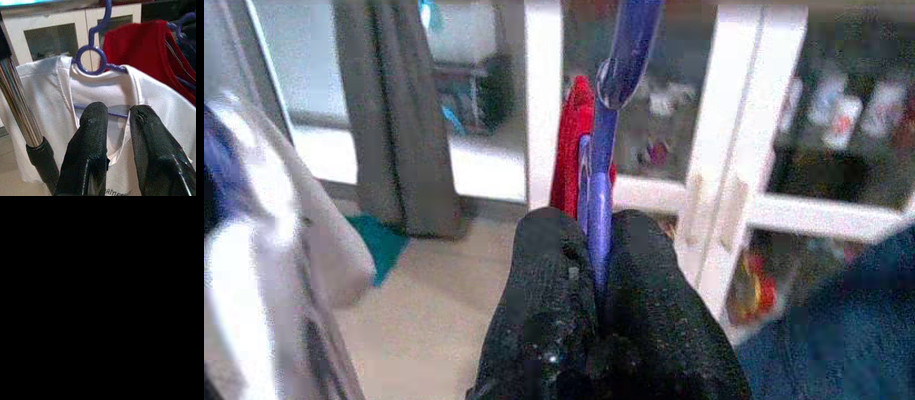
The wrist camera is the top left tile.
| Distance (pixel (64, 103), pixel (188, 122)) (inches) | 7 |
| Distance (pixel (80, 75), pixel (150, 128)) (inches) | 7 |
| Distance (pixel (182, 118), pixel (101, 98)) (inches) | 4 |
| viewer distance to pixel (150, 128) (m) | 0.07 |
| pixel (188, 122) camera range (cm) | 22 |
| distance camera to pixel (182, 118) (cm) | 22 |
